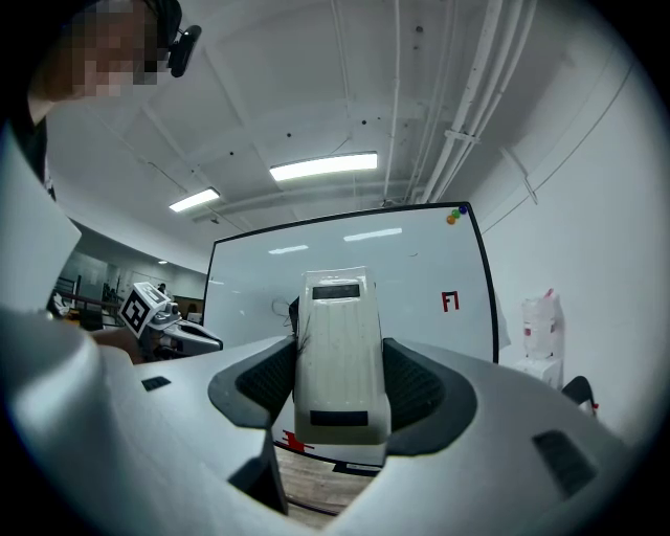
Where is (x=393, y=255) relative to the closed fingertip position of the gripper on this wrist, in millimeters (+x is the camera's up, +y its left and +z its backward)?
(77, -185, -381)

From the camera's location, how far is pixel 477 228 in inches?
16.77

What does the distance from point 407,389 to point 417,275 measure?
44.2cm

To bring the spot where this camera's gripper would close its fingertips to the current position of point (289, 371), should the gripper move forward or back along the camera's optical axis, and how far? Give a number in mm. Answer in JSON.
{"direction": "back", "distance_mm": 24}

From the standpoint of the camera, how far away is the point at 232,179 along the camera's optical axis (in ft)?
8.60

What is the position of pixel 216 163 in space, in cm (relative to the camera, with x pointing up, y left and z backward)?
(183.6, 222.9, -221.1)

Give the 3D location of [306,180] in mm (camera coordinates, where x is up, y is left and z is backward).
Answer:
(1550, 579, -2740)

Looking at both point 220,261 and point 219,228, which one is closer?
point 220,261

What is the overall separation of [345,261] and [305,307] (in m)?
0.43

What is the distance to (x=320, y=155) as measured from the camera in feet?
7.66

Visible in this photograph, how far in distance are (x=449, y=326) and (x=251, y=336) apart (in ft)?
2.25

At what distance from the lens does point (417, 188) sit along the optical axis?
2.25m

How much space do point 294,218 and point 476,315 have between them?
3.87 meters

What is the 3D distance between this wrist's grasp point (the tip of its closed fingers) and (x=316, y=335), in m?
0.02

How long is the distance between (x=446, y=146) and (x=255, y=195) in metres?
3.41

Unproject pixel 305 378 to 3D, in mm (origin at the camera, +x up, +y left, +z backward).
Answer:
(-67, 19, -80)

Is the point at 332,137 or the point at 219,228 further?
the point at 219,228

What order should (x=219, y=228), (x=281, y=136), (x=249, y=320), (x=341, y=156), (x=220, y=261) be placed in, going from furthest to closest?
(x=219, y=228) > (x=281, y=136) > (x=341, y=156) > (x=220, y=261) > (x=249, y=320)

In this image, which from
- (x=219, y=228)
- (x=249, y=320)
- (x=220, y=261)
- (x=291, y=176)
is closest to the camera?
(x=249, y=320)

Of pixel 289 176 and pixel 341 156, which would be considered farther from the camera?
pixel 289 176

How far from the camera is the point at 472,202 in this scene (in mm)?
1693

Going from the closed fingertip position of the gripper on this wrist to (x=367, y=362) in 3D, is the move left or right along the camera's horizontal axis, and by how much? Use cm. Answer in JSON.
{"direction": "right", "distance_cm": 2.5}

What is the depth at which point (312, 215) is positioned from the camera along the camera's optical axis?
11.955 feet

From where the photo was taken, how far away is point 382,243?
0.51 metres

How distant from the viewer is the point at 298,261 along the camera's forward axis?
574mm

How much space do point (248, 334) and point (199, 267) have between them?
5.16 metres

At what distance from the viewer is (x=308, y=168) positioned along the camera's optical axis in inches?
64.83
